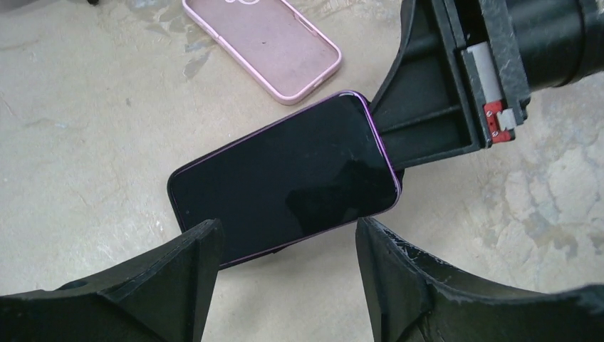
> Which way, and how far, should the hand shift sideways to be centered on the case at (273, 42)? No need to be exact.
0.02 meters to the left
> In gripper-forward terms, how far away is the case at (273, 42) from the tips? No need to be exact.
approximately 0.20 meters
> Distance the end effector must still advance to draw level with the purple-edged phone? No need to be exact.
approximately 0.03 meters
